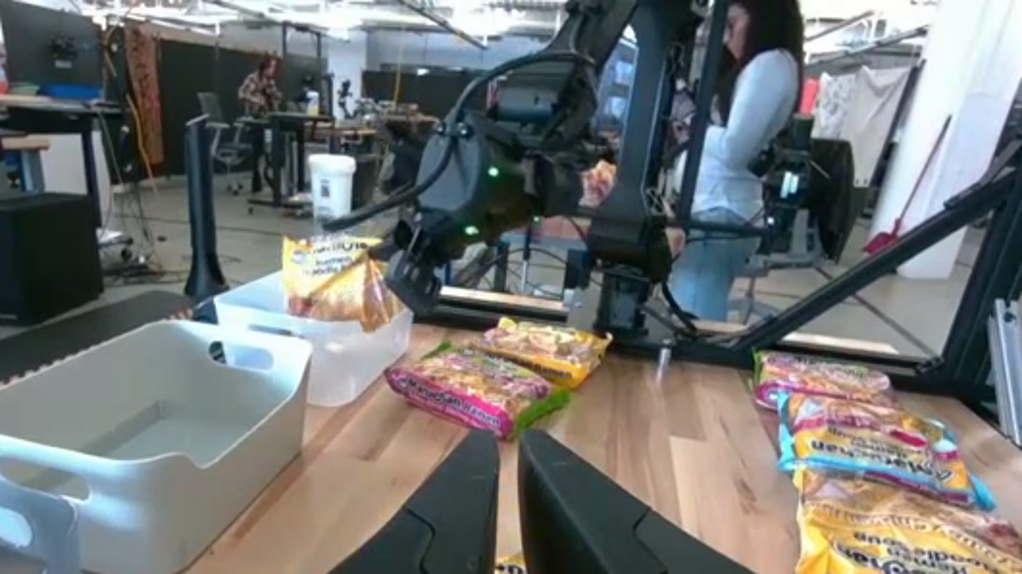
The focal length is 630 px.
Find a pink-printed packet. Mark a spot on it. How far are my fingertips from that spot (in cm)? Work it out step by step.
Where the fingertips would meet: pixel (514, 461), depth ≈ 11.0 cm
Pink-printed packet: pixel (480, 391), depth ≈ 53.1 cm
Forward = object depth - fingertip depth = 53.1 - 11.0 = 42.1 cm
Right of the fingertips ≈ 1.0 cm
Down from the fingertips ≈ 1.5 cm
Distance = √(forward² + right² + down²) = √(42.1² + 1.0² + 1.5²) = 42.1 cm
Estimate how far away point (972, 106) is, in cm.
439.4
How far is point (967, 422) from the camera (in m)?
0.614
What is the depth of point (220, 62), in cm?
514.6
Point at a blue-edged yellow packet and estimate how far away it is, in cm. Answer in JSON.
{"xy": [847, 436], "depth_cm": 49.3}
